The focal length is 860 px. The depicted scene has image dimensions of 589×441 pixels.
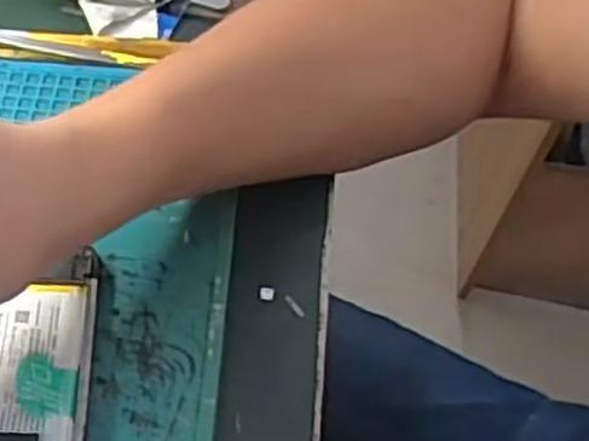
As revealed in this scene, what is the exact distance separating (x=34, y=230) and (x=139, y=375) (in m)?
0.089

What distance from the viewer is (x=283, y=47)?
0.313 meters

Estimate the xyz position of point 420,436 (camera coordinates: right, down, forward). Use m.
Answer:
(0.077, 0.143, 0.604)

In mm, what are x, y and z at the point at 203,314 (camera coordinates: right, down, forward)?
(-34, 35, 318)

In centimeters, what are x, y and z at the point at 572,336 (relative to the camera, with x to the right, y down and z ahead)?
(34.1, 15.2, 124.0)

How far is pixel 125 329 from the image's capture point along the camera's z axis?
1.017 feet

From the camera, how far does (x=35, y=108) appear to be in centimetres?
37.1

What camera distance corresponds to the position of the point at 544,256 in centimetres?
118.3

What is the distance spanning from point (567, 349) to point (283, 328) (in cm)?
98.3

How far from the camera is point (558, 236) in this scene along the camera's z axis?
1.162 metres

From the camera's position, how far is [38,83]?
38.0cm

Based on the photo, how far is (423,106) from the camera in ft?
1.158

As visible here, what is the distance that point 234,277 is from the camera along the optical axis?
32.9 centimetres

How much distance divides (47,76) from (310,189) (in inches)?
5.20

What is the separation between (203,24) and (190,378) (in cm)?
19.0

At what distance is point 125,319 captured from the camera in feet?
1.025

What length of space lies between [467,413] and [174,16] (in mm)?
321
